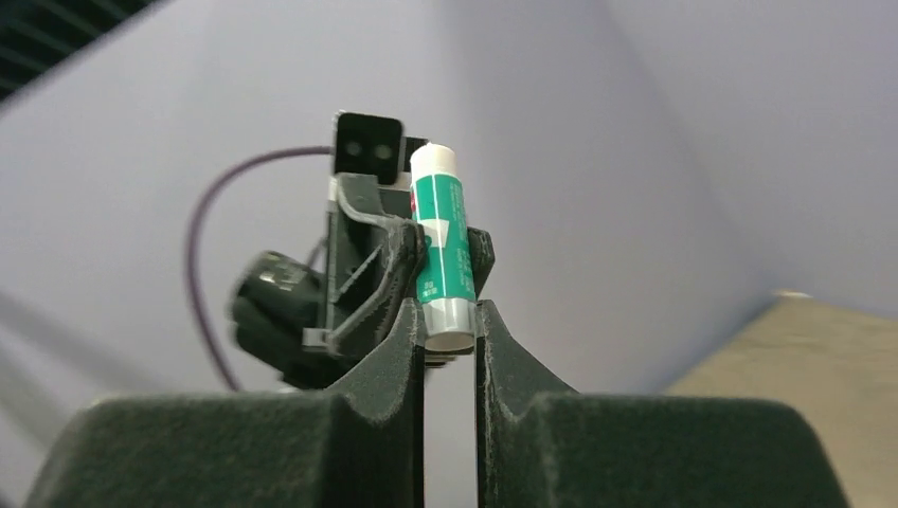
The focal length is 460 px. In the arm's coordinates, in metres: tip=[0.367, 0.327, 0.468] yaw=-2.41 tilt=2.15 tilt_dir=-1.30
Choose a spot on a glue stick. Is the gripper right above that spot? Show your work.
Glue stick: at (447, 296)
Where the gripper would land: (451, 341)
Error right in the picture: about 0.007 m
Error up in the picture: about -0.005 m (measured in the arm's xy plane; from this camera angle, the point appears above the landing spot)
Picture right, in the arm's axes = (cos(yaw), sin(yaw)) = (cos(-2.41), sin(-2.41)) = (-0.744, -0.668)
Picture up, in the arm's axes = (-sin(yaw), cos(yaw)) = (0.668, -0.744)
Move = error right * picture right + error up * picture up = 0.007 * (-0.744, -0.668) + (-0.005) * (0.668, -0.744) = (-0.009, -0.001) m
New position = tip + move = (0.367, 0.327) + (-0.009, -0.001) = (0.358, 0.326) m
Length of the move = sqrt((-0.009)^2 + (-0.001)^2) = 0.009 m
Lined up (within 0.02 m)? 0.009 < 0.02, so yes
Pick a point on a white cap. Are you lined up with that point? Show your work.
White cap: at (434, 156)
Where the gripper would land: (451, 341)
Error right in the picture: about 0.030 m (measured in the arm's xy plane; from this camera angle, the point appears left of the landing spot)
Error up in the picture: about 0.029 m
Picture right, in the arm's axes = (cos(yaw), sin(yaw)) = (cos(-2.41), sin(-2.41)) = (-0.744, -0.668)
Picture up, in the arm's axes = (-sin(yaw), cos(yaw)) = (0.668, -0.744)
Move = error right * picture right + error up * picture up = 0.030 * (-0.744, -0.668) + 0.029 * (0.668, -0.744) = (-0.003, -0.042) m
New position = tip + move = (0.367, 0.327) + (-0.003, -0.042) = (0.364, 0.285) m
Length of the move = sqrt((-0.003)^2 + (-0.042)^2) = 0.042 m
Lined up (within 0.02 m)? 0.042 >= 0.02, so no
